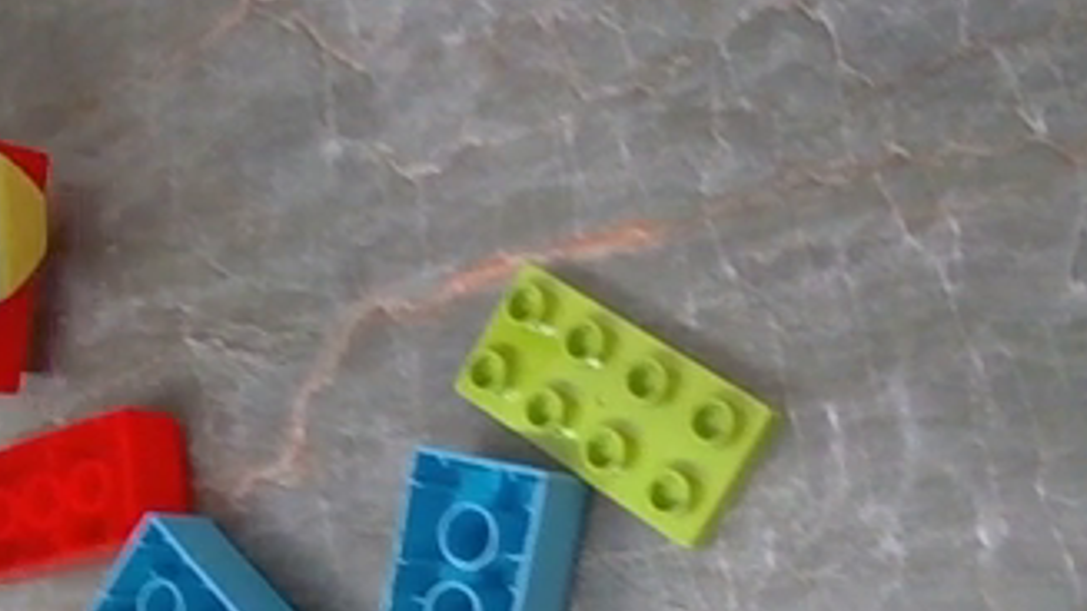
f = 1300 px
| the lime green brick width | 3.0 cm |
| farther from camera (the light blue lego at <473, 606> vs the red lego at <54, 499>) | The red lego |
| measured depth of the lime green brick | 25.7 cm |
